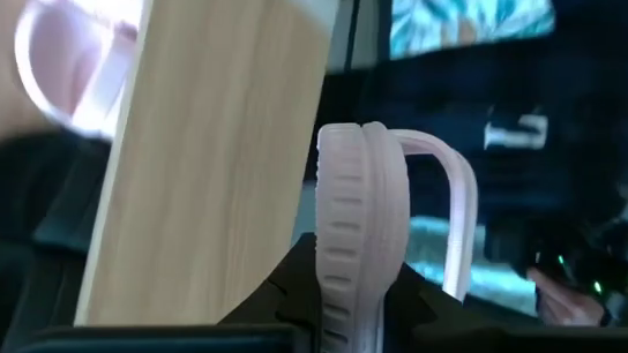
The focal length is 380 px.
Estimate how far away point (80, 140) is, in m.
0.323
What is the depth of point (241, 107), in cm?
31.6
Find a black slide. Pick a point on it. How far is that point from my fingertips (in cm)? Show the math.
Where the fingertips would meet: pixel (342, 253), depth ≈ 11.0 cm
Black slide: pixel (25, 189), depth ≈ 30.7 cm
Ahead = object depth − fingertip depth = 30.7 − 11.0 = 19.7 cm
Right of the fingertips ≈ -24.4 cm
Down from the fingertips ≈ -1.7 cm
Straight-line distance = √(ahead² + right² + down²) = √(19.7² + (-24.4)² + (-1.7)²) = 31.4 cm
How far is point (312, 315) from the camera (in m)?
0.061
